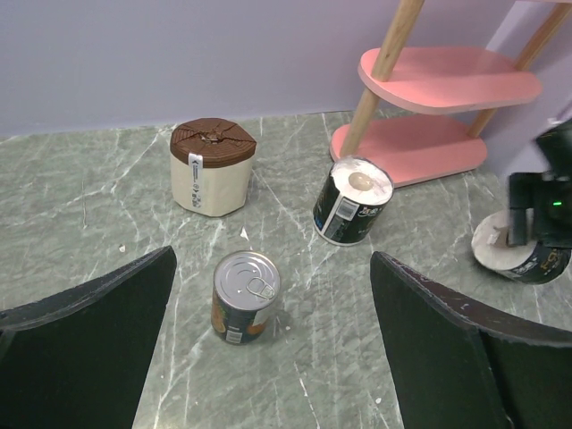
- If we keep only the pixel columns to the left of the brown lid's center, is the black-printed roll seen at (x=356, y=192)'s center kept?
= no
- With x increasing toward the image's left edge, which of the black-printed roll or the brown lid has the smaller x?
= the black-printed roll
